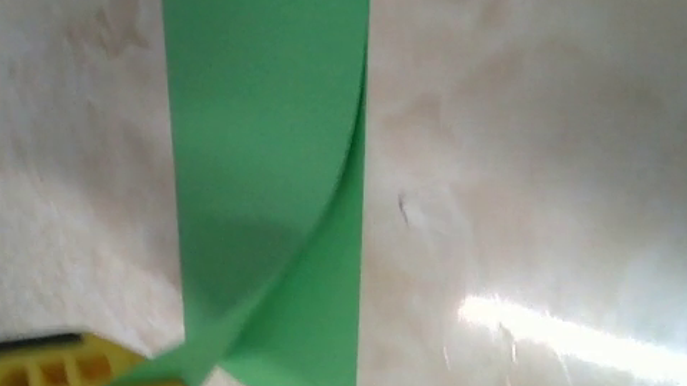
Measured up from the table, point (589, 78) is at 0 mm.
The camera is 120 mm above the table.
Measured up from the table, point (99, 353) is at 56 mm.
